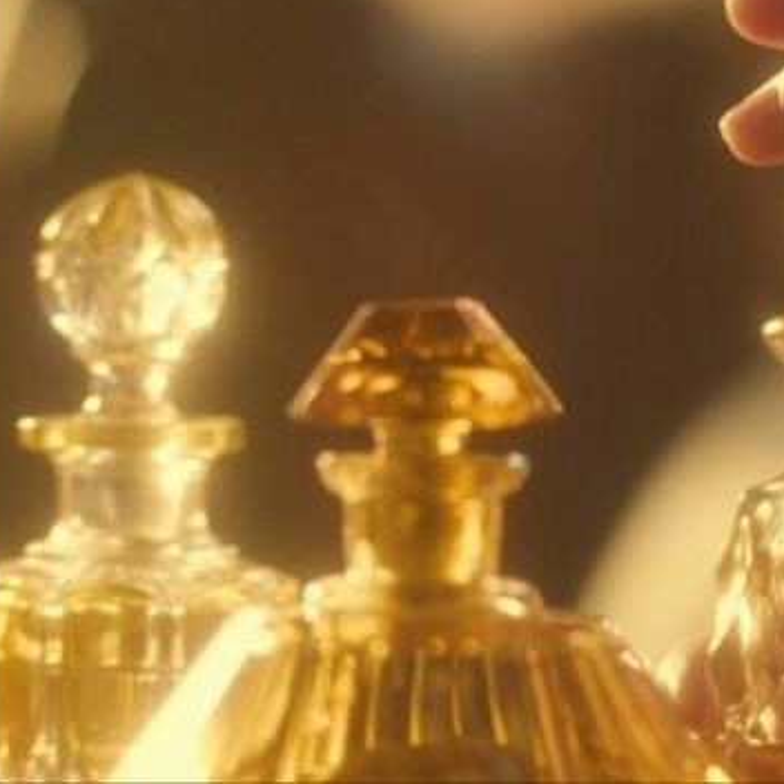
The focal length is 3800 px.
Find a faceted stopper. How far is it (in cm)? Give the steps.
Pixel: (424, 370)
Edge pixels: (312, 373), (540, 375)
Size in pixels = √((540 − 312)² + (375 − 373)²) = 228 px
Physical size ≈ 3.0 cm
Depth = focal length × physical size ÷ size in pixels = 3800 × 3.0 ÷ 228 = 50.0 cm
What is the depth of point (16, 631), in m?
0.603
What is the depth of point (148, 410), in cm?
61.0
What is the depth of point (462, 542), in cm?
51.0
